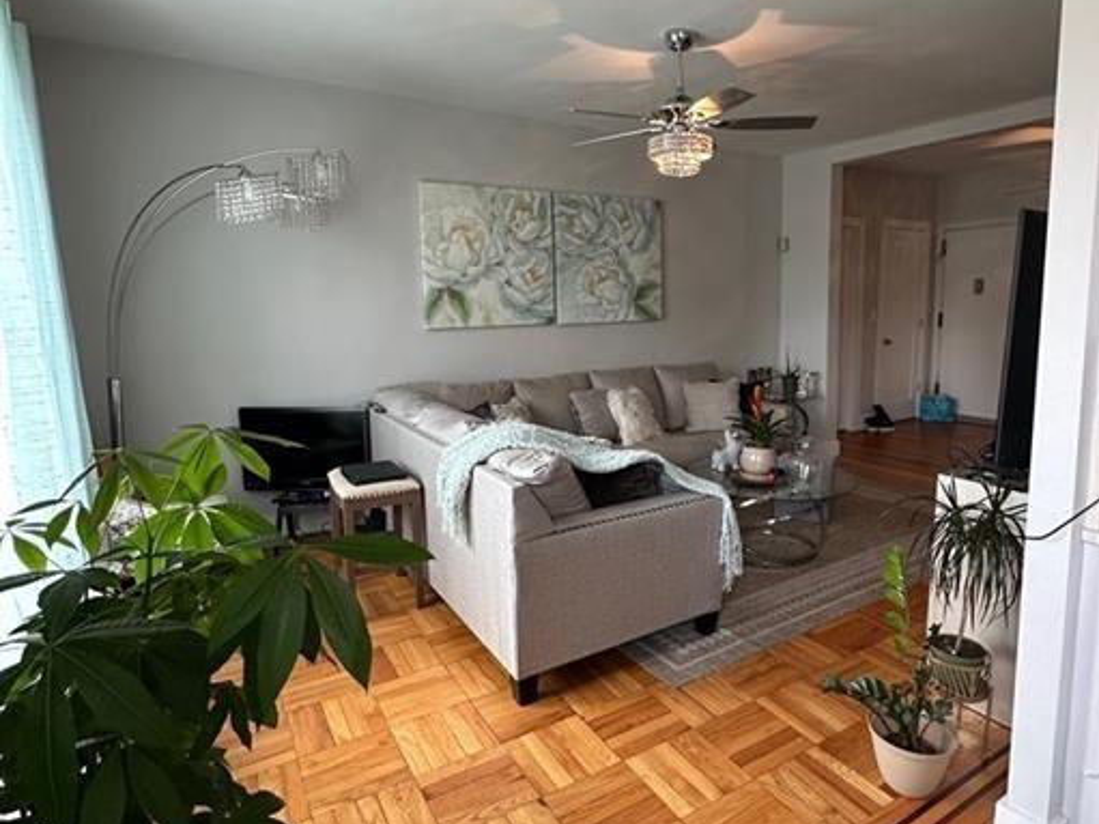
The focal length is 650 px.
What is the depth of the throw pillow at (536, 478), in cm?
212.3
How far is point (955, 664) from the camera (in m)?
1.910
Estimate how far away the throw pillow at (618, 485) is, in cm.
235.0
